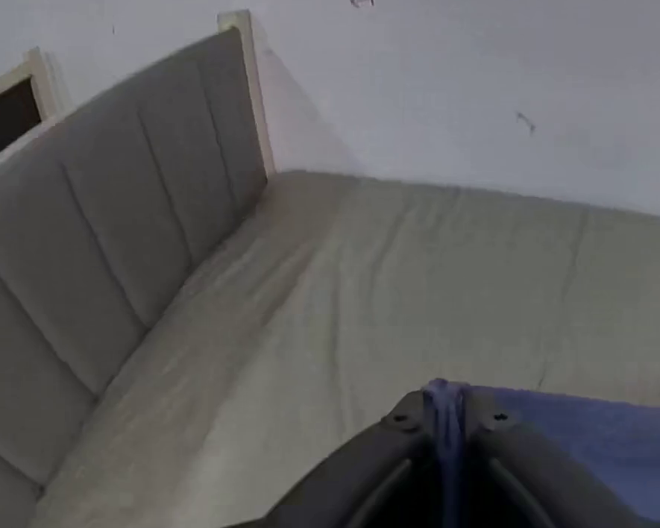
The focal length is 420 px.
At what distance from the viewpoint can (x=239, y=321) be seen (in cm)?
68.0

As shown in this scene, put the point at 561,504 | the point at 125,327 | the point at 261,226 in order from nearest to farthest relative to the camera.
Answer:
the point at 561,504 < the point at 125,327 < the point at 261,226

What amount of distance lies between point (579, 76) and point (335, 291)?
0.582 metres

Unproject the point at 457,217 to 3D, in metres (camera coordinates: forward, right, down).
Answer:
(0.787, 0.244, -0.089)

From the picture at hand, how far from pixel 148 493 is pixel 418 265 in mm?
544

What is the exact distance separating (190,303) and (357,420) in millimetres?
361

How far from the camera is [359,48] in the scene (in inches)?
29.71

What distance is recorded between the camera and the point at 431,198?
2.776 feet

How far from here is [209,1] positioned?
796mm

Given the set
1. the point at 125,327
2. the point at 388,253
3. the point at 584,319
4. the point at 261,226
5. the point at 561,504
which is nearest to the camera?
the point at 561,504

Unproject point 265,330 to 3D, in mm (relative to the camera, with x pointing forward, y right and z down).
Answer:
(659, -103, 102)

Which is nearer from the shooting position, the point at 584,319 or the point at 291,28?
the point at 584,319

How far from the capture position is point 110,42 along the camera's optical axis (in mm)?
961

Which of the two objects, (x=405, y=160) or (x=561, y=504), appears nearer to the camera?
(x=561, y=504)

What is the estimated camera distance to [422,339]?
1.961 feet

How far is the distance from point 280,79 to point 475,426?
903 millimetres

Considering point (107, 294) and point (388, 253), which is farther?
point (388, 253)

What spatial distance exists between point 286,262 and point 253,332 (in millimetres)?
157

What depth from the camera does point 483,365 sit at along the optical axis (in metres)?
0.546

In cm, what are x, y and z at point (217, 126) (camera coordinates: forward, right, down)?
(78.4, -22.6, -25.5)

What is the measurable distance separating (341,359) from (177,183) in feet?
1.328

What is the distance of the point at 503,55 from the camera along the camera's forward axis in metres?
0.655

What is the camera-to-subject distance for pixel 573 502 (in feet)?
0.190
